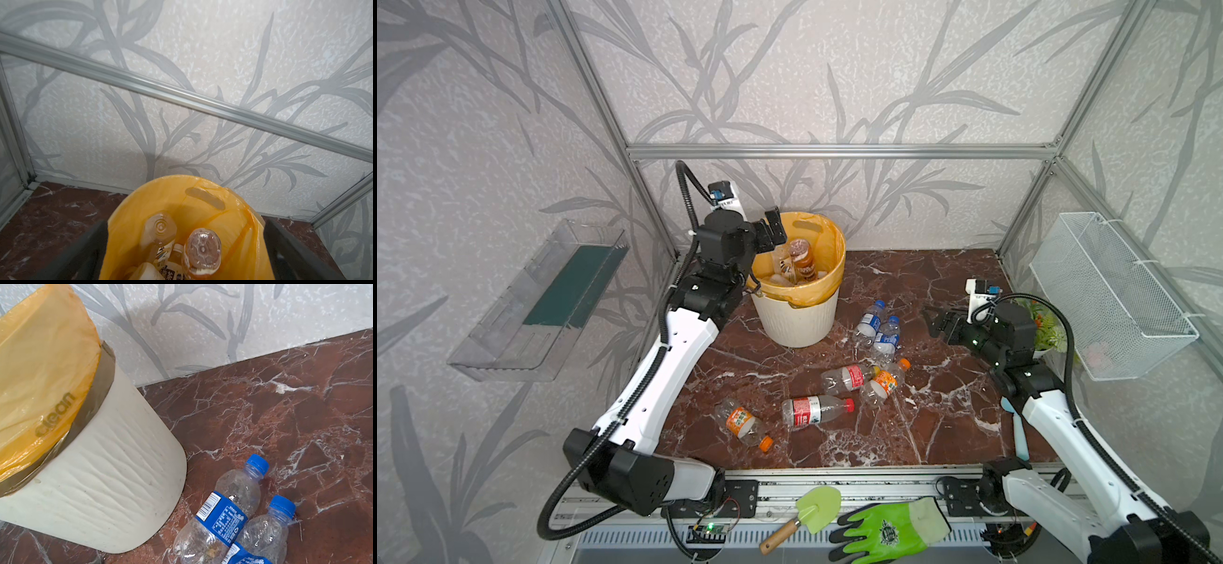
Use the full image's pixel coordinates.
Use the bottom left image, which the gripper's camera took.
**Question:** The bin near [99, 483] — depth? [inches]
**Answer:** 13.0

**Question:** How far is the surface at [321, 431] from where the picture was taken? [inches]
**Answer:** 14.1

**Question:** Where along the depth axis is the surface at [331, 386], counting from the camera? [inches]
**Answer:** 15.5

